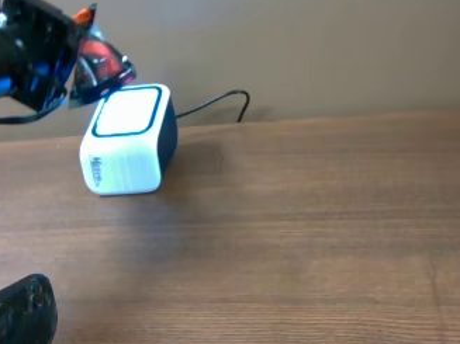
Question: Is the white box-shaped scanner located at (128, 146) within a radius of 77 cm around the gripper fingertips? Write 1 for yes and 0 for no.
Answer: 1

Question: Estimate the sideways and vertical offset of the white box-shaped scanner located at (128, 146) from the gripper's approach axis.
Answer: left by 16.0 cm, down by 14.7 cm

